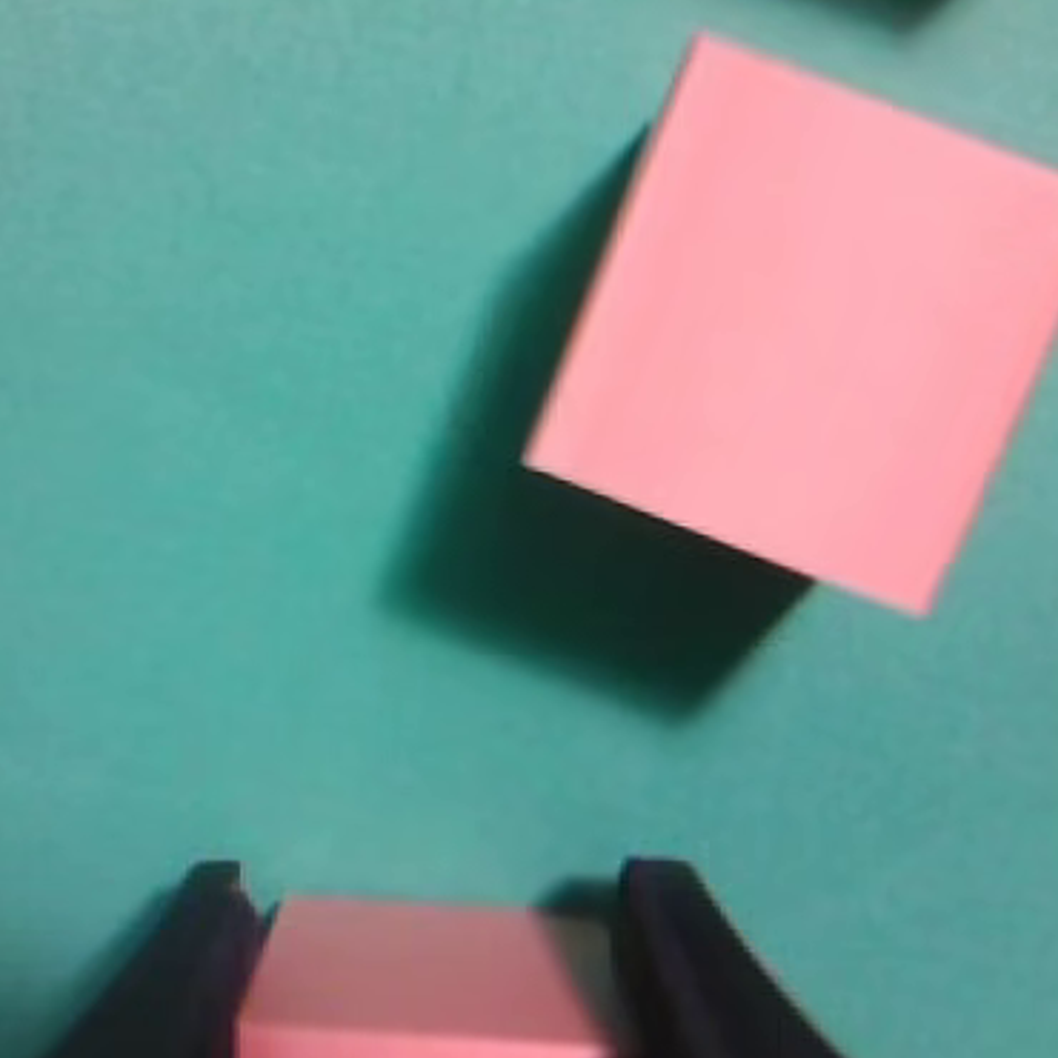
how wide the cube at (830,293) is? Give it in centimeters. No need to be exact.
About 3 centimeters

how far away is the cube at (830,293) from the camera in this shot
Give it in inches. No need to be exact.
About 4 inches

